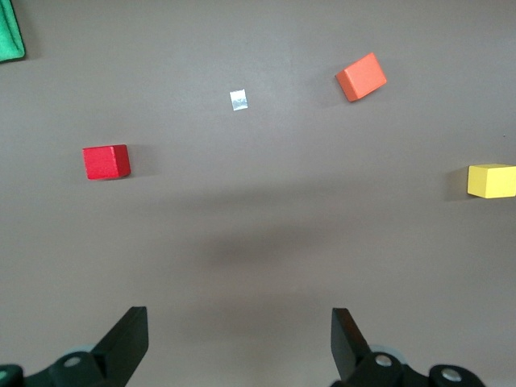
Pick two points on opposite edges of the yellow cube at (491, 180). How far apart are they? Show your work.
Physical size ~ 5.5 cm
Edges: (491, 164), (491, 197)
Apparent size = 197 - 164 = 33 px
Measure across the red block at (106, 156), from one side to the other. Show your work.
Physical size ~ 5.1 cm
Edges: (105, 145), (108, 178)
Apparent size = sqrt((108 - 105)**2 + (178 - 145)**2) = 33 px
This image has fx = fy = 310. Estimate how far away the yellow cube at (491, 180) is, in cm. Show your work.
Distance = focal length * physical size / apparent size = 310 * 5.5 / 33 = 51.7 cm
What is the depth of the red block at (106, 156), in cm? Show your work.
Distance = focal length * physical size / apparent size = 310 * 5.1 / 33 = 47.9 cm
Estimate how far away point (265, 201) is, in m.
0.544
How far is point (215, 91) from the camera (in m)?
0.506
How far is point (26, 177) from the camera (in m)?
0.528
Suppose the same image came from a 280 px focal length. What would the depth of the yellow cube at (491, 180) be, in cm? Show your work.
Distance = focal length * physical size / apparent size = 280 * 5.5 / 33 = 46.7 cm
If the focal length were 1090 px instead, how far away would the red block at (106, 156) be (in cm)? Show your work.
Distance = focal length * physical size / apparent size = 1090 * 5.1 / 33 = 168.5 cm
